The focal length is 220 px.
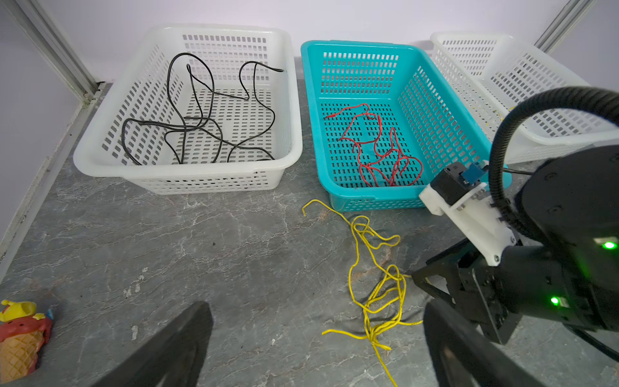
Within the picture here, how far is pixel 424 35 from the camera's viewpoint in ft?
1.85

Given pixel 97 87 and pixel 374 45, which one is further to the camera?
pixel 97 87

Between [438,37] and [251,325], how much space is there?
0.67 meters

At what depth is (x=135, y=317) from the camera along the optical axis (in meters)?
0.26

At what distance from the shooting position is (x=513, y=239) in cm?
20.9

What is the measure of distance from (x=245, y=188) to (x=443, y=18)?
618 millimetres

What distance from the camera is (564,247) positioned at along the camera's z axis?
0.397ft

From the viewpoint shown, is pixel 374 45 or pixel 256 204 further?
pixel 374 45

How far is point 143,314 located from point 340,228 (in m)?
0.28

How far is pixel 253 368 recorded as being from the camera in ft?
0.81

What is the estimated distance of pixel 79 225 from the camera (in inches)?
12.26

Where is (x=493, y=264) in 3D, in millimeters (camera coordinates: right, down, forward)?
(162, 62, 196)

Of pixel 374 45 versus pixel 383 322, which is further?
pixel 374 45

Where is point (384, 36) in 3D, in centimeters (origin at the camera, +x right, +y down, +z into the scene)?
(17.9, -36.1, 54.7)

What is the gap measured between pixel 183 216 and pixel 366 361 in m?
0.31

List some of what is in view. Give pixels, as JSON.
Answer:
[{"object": "toy cone", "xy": [20, 338]}]

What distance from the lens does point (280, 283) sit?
0.967 ft

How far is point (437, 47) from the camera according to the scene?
491mm
